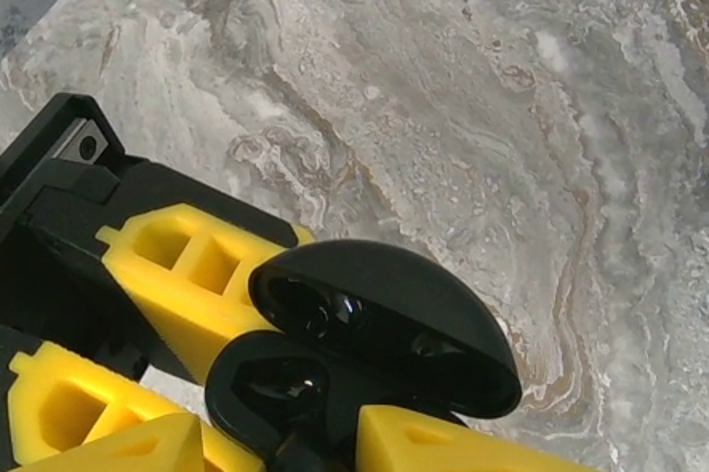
What's the distance between the gripper's fingertips and the black charging case at (x=388, y=325)? [mm]

approx 23 millimeters

